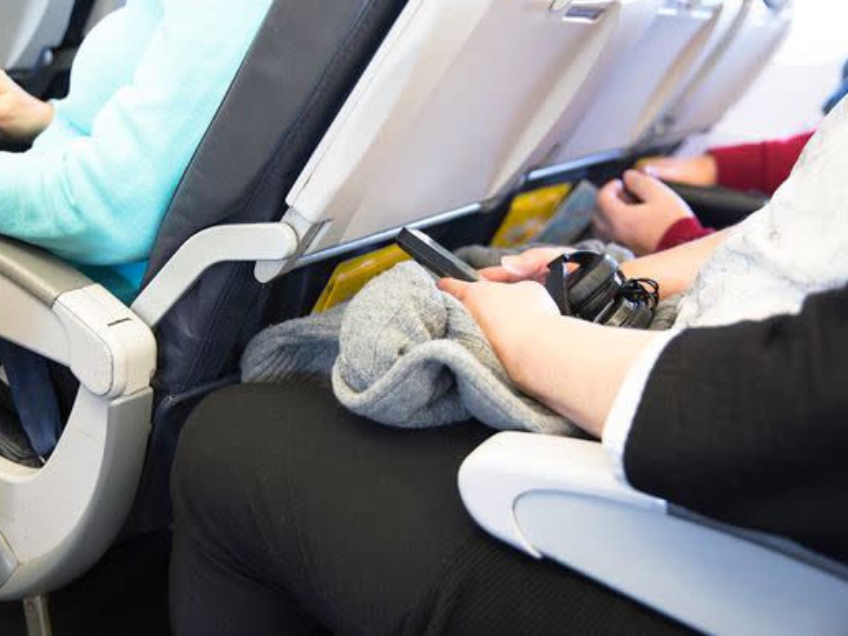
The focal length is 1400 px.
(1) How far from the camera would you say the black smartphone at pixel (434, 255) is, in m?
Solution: 1.786 m
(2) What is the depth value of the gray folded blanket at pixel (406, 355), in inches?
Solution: 59.4 in
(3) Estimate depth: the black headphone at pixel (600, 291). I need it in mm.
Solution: 1732 mm
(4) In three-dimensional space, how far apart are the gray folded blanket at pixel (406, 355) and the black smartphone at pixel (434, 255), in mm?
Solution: 304 mm
